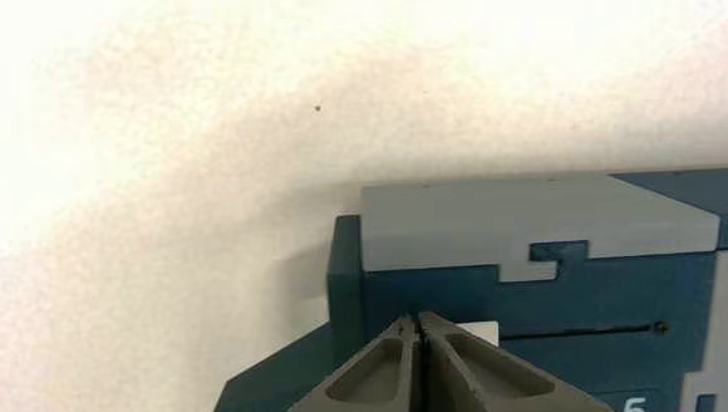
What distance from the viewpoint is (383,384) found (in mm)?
94

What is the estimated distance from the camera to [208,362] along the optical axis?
0.817ft

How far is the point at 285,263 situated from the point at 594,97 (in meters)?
0.149

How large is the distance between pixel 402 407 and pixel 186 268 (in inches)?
6.98

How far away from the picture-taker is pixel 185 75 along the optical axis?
8.81 inches

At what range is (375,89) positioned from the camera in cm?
22.5

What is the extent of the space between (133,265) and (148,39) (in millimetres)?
95

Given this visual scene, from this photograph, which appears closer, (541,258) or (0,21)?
(541,258)

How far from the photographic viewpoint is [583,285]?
15.0 cm

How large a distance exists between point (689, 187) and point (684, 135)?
5.4 cm

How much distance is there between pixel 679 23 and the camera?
0.724 ft

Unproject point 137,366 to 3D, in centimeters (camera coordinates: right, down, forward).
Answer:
(-10.5, 7.4, 24.9)

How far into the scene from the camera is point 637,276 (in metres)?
0.150

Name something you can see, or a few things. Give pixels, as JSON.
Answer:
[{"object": "top slider", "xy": [483, 333]}]

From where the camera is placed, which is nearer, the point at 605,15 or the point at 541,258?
the point at 541,258

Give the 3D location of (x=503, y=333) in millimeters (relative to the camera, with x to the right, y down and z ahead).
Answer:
(40, 37, 153)

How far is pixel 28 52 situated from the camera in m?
0.222
